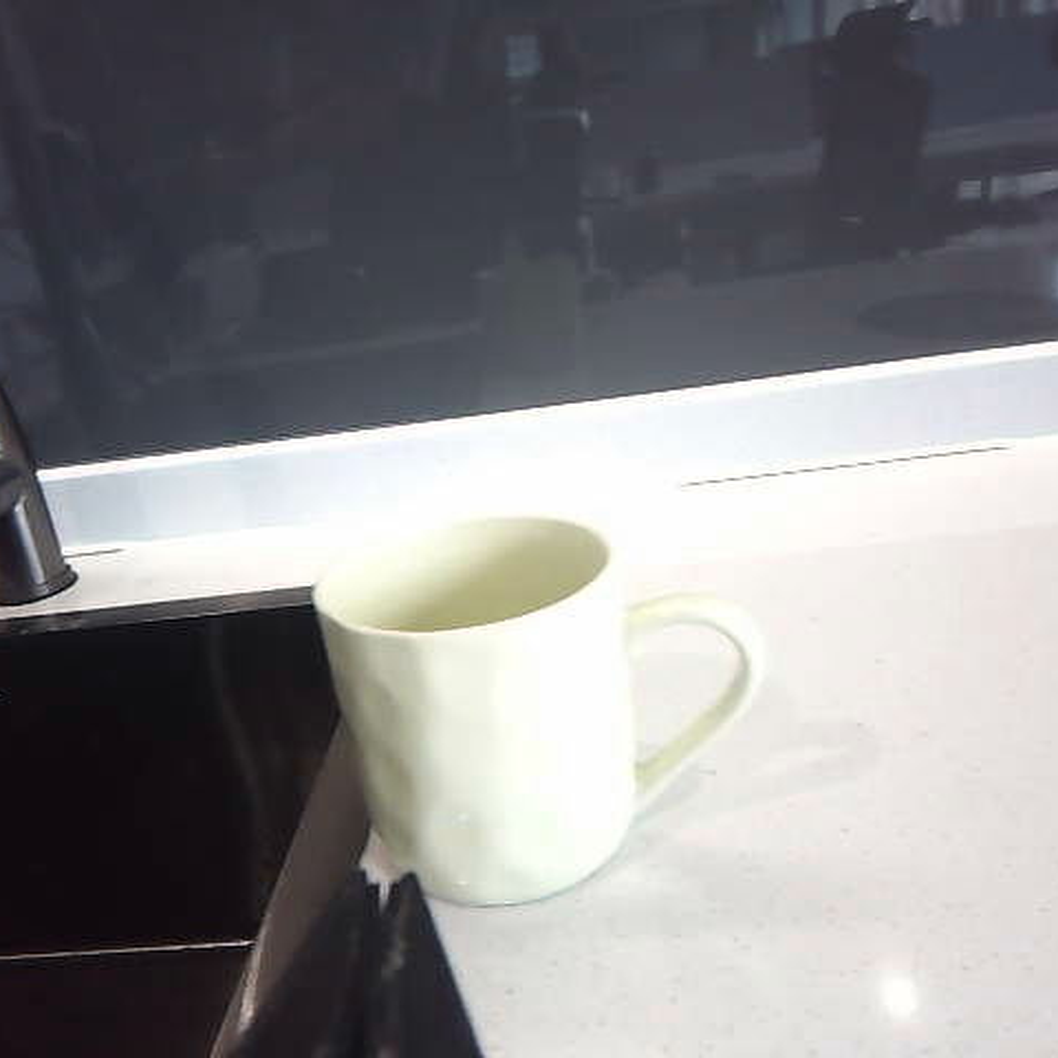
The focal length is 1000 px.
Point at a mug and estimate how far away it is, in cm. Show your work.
Location: (483, 704)
Edges: (358, 749), (759, 636)
Span in pixels = √((759 − 358)² + (749 − 636)²) = 417 px
Actual span ≈ 11.6 cm
Depth = focal length × actual span / span in pixels = 1000 × 11.6 / 417 = 27.8 cm
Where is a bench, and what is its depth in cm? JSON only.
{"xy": [955, 816], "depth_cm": 29.7}
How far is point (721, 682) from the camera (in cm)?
38.4
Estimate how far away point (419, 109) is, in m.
0.567
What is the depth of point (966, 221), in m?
0.569
